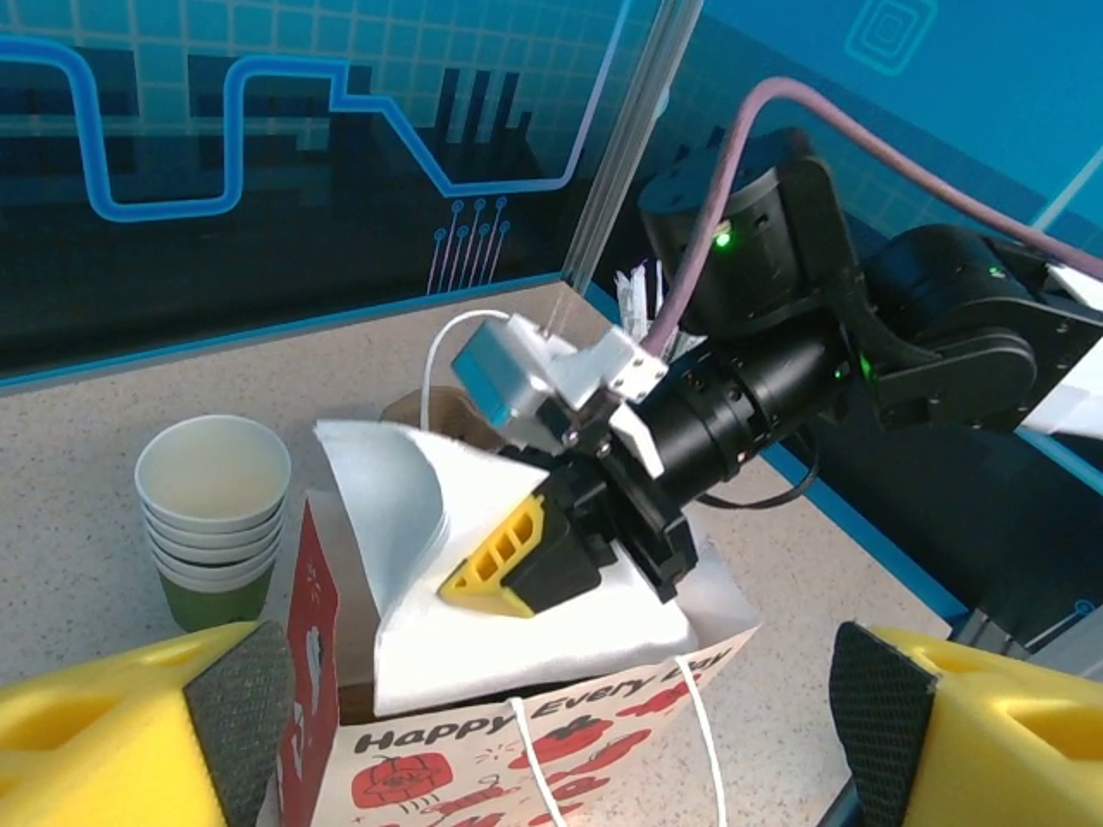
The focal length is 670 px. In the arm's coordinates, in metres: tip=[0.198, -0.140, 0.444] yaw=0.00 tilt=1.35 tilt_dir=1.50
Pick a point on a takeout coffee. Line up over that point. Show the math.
Takeout coffee: at (211, 493)
Where the gripper would land: below the image
Offset right in the image ≈ -0.144 m
Offset up in the image ≈ 0.245 m
Image right, in the arm's axes = (cos(yaw), sin(yaw)) = (cos(0.00), sin(0.00)) = (1.000, 0.000)
Image up, in the arm's axes = (-sin(yaw), cos(yaw)) = (0.000, 1.000)
Move = offset right * image right + offset up * image up = -0.144 * (1.000, 0.000) + 0.245 * (0.000, 1.000) = (-0.144, 0.245) m
Target = tip + move = (0.198, -0.140) + (-0.144, 0.245) = (0.054, 0.105) m
Distance to move = sqrt((-0.144)^2 + 0.245^2) = 0.284 m
Lined up already (within 0.02 m)? 0.284 >= 0.02, so no
